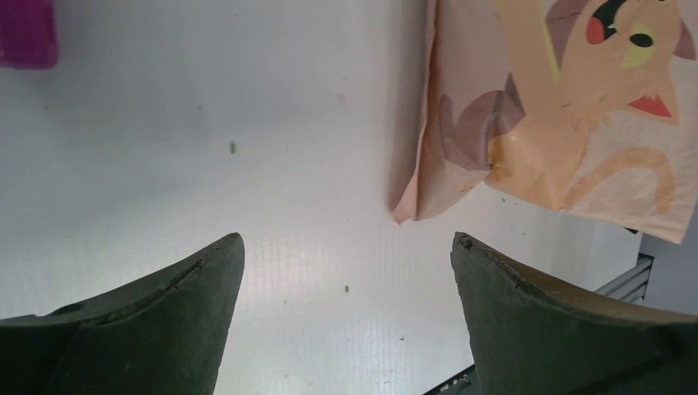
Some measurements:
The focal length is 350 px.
Looking at the surface at (422, 227) and the surface at (133, 230), the camera sits closer to the surface at (133, 230).
Looking at the surface at (581, 327) and the surface at (63, 178), the camera sits closer to the surface at (581, 327).
The photo places the surface at (90, 278) at a depth of 159 millimetres.
The photo places the surface at (81, 280) at a depth of 157 millimetres.
The surface at (174, 211) sits 173 millimetres from the camera.
A straight line from the surface at (81, 280) to the surface at (174, 211) would be 49 millimetres long.
